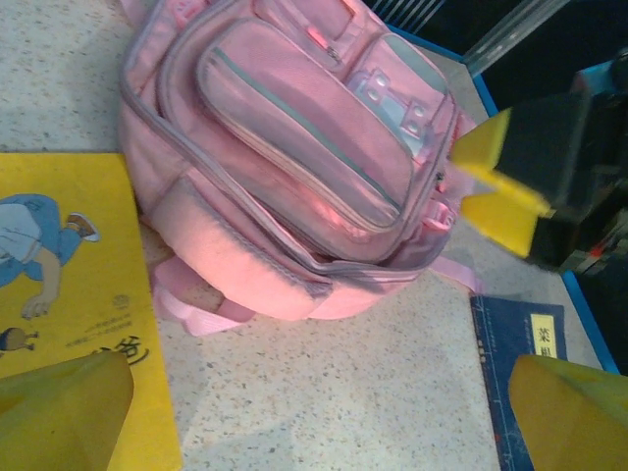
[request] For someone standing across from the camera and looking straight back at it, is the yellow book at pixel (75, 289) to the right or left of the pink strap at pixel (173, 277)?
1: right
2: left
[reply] 1
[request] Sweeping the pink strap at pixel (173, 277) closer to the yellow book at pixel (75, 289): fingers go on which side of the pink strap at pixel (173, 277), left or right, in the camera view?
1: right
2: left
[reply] 1
